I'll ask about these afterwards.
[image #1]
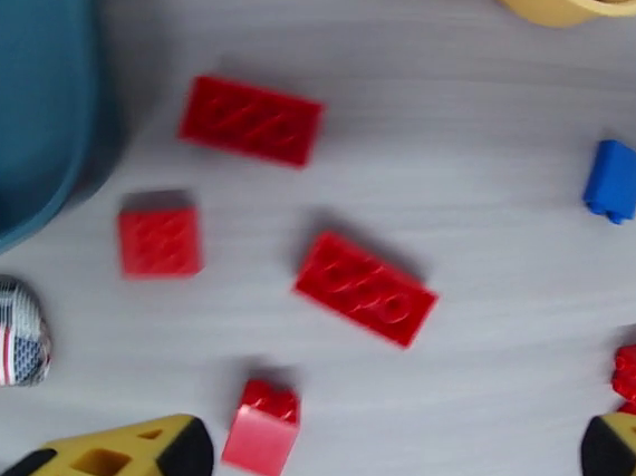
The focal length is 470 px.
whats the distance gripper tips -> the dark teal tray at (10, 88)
281 millimeters
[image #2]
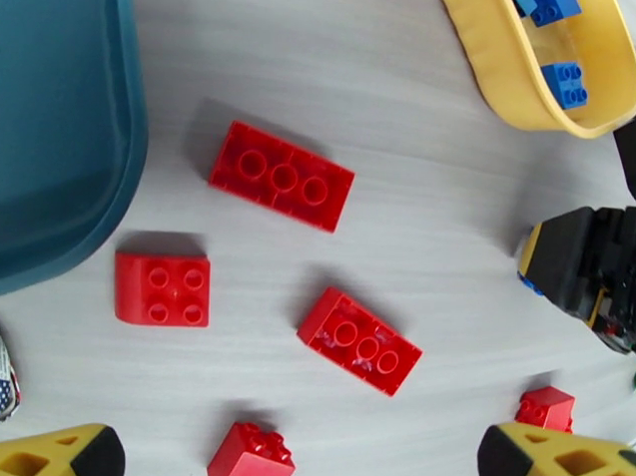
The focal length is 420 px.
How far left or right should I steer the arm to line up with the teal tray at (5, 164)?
left: 145 millimeters
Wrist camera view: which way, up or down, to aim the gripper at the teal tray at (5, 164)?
up
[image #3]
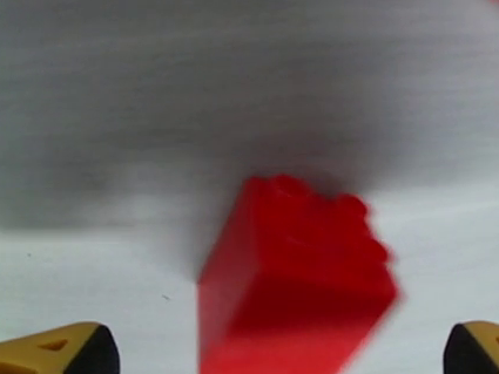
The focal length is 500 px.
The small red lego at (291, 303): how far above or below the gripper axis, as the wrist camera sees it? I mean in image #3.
up: 14 millimeters
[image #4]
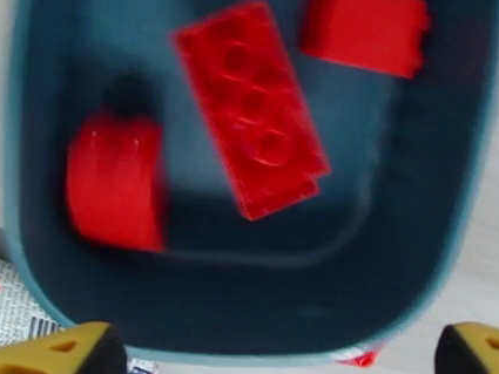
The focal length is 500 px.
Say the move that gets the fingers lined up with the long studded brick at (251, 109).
left: 7 millimeters, up: 9 millimeters
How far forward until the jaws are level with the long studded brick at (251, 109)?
95 millimeters
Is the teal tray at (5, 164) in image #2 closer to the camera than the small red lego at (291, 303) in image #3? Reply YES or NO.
NO
